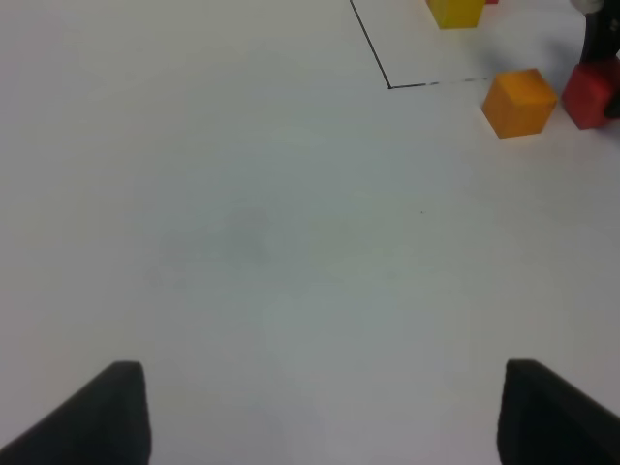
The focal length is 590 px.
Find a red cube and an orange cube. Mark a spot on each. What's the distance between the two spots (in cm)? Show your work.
Red cube: pixel (588, 94), depth ≈ 49.7 cm
Orange cube: pixel (520, 102), depth ≈ 48.1 cm
Offset in the image plane ≈ 6.3 cm
Depth offset = 49.7 - 48.1 = 1.6 cm
Straight-line distance = √(offset in the image plane² + depth offset²) = √(6.3² + 1.6²) = 6.5 cm
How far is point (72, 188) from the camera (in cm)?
45.2
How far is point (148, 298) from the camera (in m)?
0.399
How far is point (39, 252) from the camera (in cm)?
41.7
